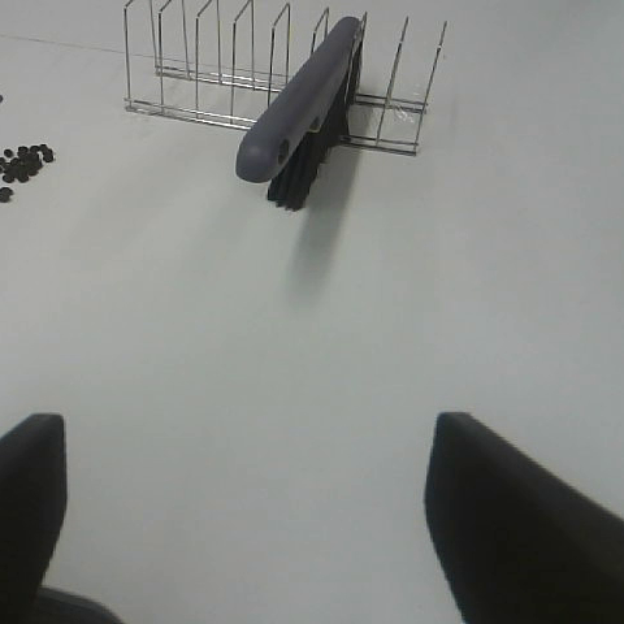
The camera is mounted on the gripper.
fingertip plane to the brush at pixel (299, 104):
0.375m
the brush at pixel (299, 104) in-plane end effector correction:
right 0.044m, up 0.030m
